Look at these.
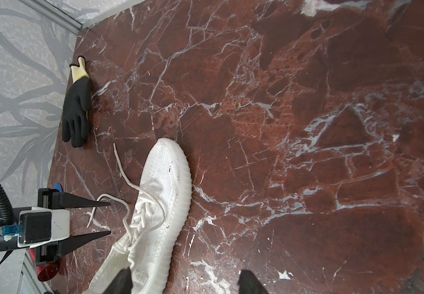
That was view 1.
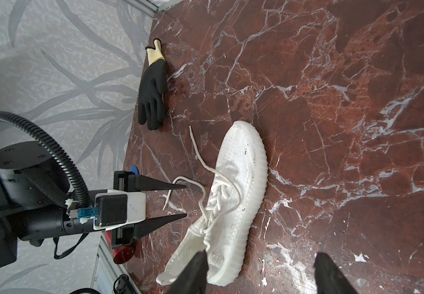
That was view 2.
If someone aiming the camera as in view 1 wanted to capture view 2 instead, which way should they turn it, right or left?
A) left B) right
A

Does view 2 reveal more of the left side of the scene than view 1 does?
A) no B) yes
B

